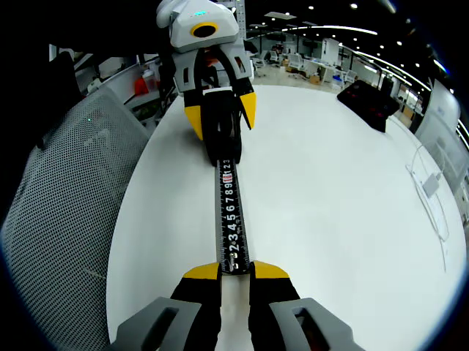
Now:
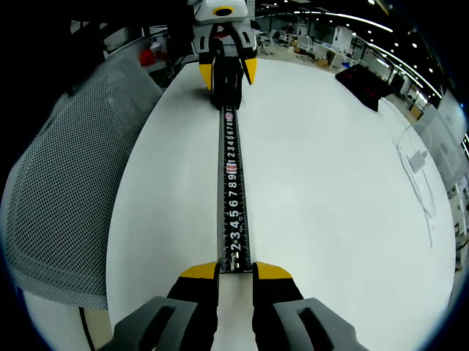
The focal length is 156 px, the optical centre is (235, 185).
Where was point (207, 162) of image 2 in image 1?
[203, 245]
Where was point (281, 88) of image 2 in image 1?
[284, 122]
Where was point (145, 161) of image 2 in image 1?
[132, 236]
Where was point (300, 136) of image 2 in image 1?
[314, 192]
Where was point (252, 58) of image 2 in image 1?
[250, 92]
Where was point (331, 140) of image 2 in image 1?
[349, 188]
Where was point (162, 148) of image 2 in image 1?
[149, 220]
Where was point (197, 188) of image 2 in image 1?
hidden
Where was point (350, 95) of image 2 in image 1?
[356, 117]
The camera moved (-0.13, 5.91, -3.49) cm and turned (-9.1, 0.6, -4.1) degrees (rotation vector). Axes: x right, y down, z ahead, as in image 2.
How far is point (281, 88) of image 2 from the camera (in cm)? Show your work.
Match in image 1: (284, 122)
Lens distortion: too large to triangulate
Depth by eye ≈ 27.2 cm
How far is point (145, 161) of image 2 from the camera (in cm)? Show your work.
Match in image 1: (132, 236)
Lens distortion: too large to triangulate
Depth by eye ≈ 18.3 cm
